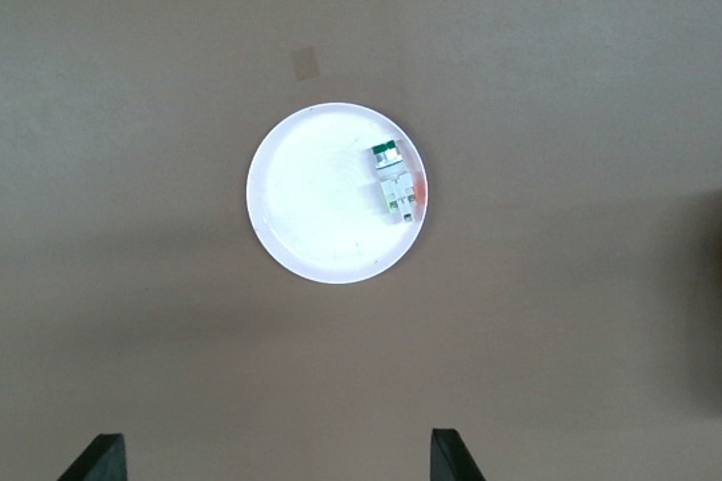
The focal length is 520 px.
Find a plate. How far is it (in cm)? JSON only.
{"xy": [320, 215], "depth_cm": 54.2}
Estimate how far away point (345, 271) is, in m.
0.549
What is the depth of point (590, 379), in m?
0.561
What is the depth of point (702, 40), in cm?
48.3
